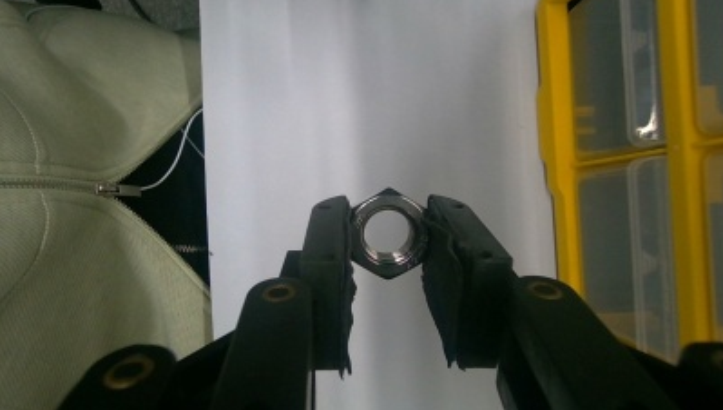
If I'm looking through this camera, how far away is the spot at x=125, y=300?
Somewhere near 28.9cm.

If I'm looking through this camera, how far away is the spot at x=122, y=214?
Somewhere near 28.1cm.

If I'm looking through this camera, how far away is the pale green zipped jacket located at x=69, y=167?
Somewhere near 25.1cm.

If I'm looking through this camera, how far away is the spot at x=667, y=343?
Somewhere near 21.5cm.

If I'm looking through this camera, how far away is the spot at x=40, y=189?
Somewhere near 23.2cm.

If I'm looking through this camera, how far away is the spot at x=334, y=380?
Somewhere near 29.9cm.

